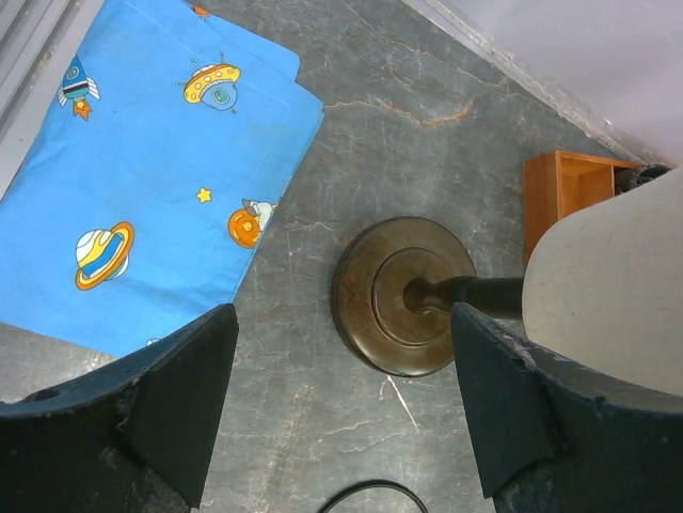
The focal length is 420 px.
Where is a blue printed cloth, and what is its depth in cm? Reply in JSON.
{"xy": [178, 130], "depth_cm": 33.5}
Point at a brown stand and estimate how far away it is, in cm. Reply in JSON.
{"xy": [401, 273], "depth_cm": 38.8}
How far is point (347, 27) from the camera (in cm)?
41.3
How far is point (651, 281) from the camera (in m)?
0.15
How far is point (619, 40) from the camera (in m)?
0.41
